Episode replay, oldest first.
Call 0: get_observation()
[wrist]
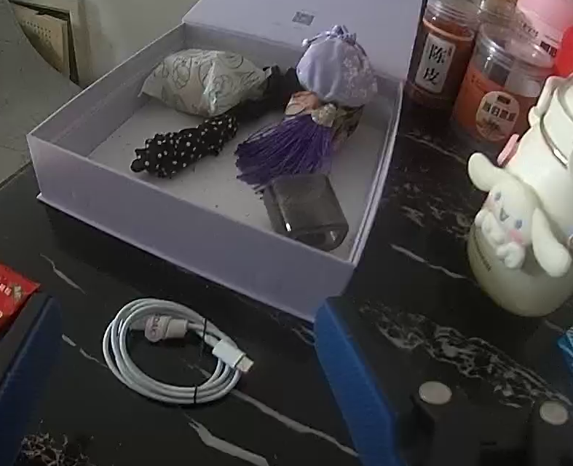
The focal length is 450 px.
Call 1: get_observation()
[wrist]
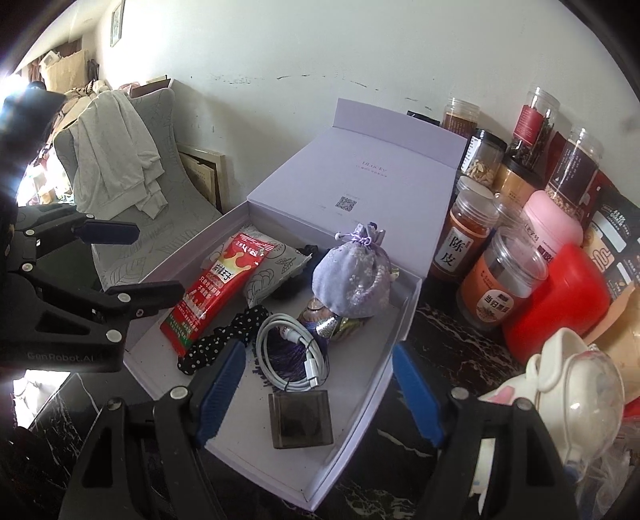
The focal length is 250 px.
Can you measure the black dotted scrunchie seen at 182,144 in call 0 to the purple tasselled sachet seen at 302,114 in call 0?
3.9 inches

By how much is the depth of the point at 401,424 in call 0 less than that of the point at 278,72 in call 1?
14.0 inches

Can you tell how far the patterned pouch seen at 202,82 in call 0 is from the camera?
14.0 inches

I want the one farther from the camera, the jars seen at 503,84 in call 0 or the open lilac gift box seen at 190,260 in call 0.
The jars

